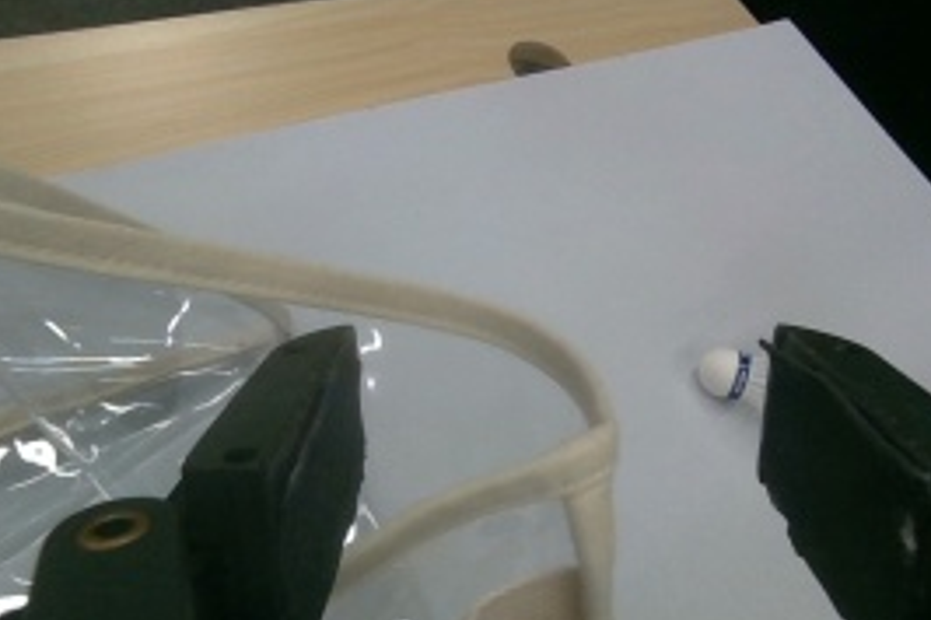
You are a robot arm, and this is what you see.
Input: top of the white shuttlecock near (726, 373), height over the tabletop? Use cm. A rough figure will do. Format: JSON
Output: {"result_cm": 7}
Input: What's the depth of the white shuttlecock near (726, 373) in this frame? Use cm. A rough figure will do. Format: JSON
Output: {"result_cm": 38}
